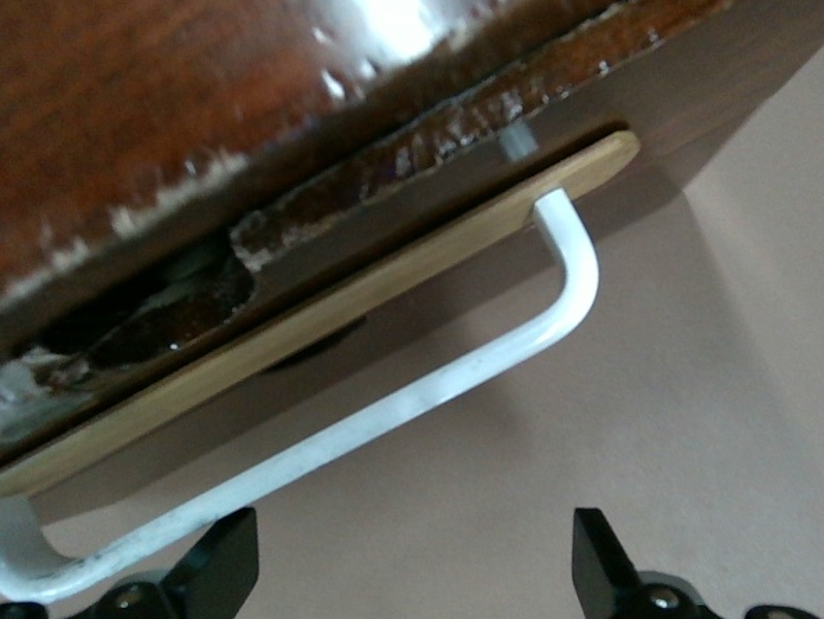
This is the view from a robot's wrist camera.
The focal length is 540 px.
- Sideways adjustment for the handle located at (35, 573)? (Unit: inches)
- left 4 inches
